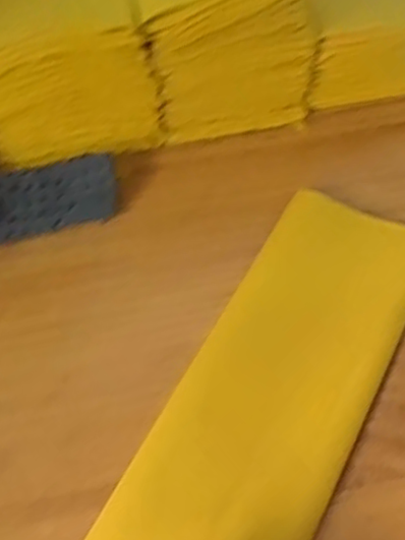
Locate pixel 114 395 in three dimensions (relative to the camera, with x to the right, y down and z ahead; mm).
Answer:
(-57, 82, 441)

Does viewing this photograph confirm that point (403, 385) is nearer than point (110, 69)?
Yes

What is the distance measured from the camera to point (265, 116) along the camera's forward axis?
1.808 ft

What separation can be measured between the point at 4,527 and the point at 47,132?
11.31 inches

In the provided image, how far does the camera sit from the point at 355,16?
626 mm

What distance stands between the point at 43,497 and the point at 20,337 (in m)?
0.114

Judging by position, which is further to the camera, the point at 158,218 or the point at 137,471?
the point at 158,218

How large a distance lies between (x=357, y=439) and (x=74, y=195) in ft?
0.903

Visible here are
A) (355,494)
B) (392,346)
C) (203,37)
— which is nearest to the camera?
(355,494)

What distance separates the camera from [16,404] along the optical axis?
1.460 ft

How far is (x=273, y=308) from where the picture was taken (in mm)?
441

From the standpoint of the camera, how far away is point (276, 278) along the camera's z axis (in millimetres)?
454

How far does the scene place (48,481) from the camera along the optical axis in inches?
16.33

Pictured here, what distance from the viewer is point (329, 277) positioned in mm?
455

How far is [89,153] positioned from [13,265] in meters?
0.110

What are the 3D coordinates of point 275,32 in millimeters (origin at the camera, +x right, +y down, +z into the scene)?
(53, -173, 486)

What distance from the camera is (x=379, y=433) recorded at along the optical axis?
40.1 cm

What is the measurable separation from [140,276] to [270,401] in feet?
0.456

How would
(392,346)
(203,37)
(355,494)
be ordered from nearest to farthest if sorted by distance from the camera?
(355,494) → (392,346) → (203,37)

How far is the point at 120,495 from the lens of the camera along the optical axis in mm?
379

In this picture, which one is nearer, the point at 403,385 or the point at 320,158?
the point at 403,385

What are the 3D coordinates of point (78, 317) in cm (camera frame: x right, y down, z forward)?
(-8.6, 3.4, 47.4)

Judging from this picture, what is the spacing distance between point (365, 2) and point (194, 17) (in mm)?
227
